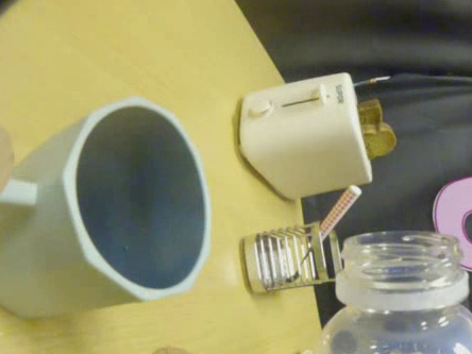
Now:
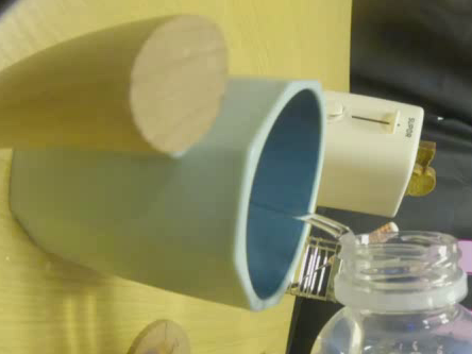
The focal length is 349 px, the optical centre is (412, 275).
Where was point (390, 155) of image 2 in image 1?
[333, 127]
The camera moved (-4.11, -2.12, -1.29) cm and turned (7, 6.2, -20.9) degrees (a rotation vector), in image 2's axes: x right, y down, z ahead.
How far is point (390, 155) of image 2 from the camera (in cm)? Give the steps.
Match in image 1: (333, 127)
Lens distortion: too large to triangulate
Depth by eye ≈ 42.4 cm
